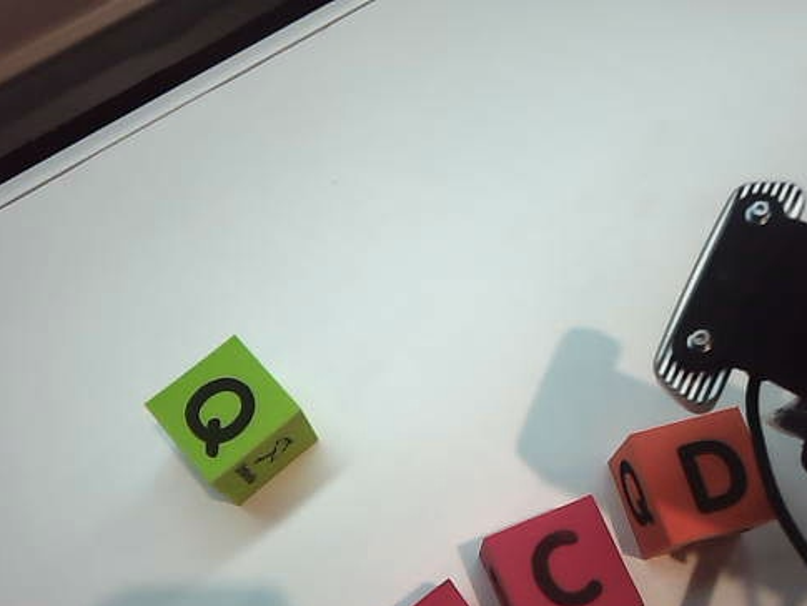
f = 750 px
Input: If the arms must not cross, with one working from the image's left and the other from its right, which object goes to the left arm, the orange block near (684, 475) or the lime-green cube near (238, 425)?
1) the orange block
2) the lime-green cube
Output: 2
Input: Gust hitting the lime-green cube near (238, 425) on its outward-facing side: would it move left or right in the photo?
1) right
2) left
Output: 1
